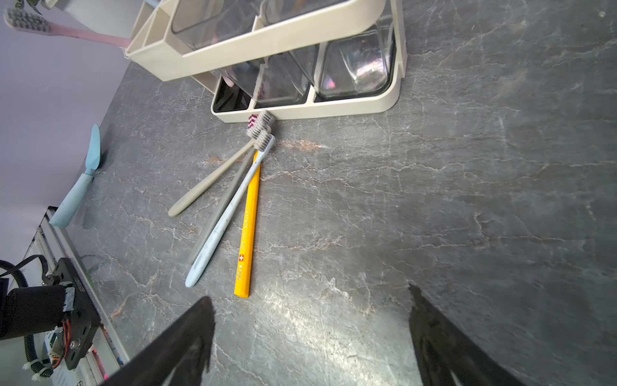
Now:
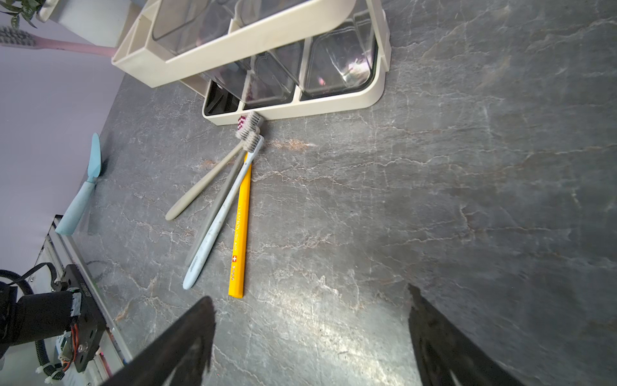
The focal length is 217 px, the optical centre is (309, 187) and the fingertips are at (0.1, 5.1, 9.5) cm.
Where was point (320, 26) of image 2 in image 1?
[348, 29]
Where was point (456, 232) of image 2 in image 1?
[470, 239]
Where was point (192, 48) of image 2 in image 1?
[209, 44]
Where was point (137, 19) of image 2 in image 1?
[154, 11]
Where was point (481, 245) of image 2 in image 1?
[496, 253]
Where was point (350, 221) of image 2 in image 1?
[362, 224]
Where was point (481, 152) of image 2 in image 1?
[496, 161]
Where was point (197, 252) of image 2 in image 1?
[201, 249]
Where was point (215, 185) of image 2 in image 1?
[221, 183]
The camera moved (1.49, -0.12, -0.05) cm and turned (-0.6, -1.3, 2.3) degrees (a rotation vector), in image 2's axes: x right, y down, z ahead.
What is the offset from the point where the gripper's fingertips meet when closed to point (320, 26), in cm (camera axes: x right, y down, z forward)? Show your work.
Same point in image 1: (348, 29)
Lens distortion: small
Without the rotation = (348, 29) rotated by (0.6, 1.3, -2.3) degrees = (347, 23)
Disparity in x = 347 − 320 = 27 px
Pixels from centre = 347 − 309 = 38 px
Depth = (focal length × move right − pixels from centre × move ahead) / disparity = (217 × 1.49 − 38 × (-0.05)) / 27 = (323.33 − (-1.9)) / 27 = 325.23 / 27 = 12.0 cm
Right of the camera ≈ 0.6 cm
Down from the camera ≈ -8.3 cm
Offset = (right, down, depth) − fingertips = (0.6, -8.3, 12.0) − (0.1, 5.1, 9.5) = (0.5, -13.4, 2.5) cm
Between the fingers? no
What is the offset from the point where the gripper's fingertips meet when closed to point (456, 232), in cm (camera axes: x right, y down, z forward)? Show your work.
Same point in image 1: (470, 239)
Lens distortion: small
Without the rotation = (470, 239) rotated by (0.6, 1.3, -2.3) degrees = (479, 231)
Disparity in x = 479 − 456 = 23 px
Pixels from centre = 479 − 309 = 170 px
Depth = (focal length × move right − pixels from centre × move ahead) / disparity = (217 × 1.49 − 170 × (-0.05)) / 23 = (323.33 − (-8.5)) / 23 = 331.83 / 23 = 14.4 cm
Right of the camera ≈ 9.8 cm
Down from the camera ≈ 2.8 cm
Offset = (right, down, depth) − fingertips = (9.8, 2.8, 14.4) − (0.1, 5.1, 9.5) = (9.7, -2.3, 4.9) cm
Between the fingers? no
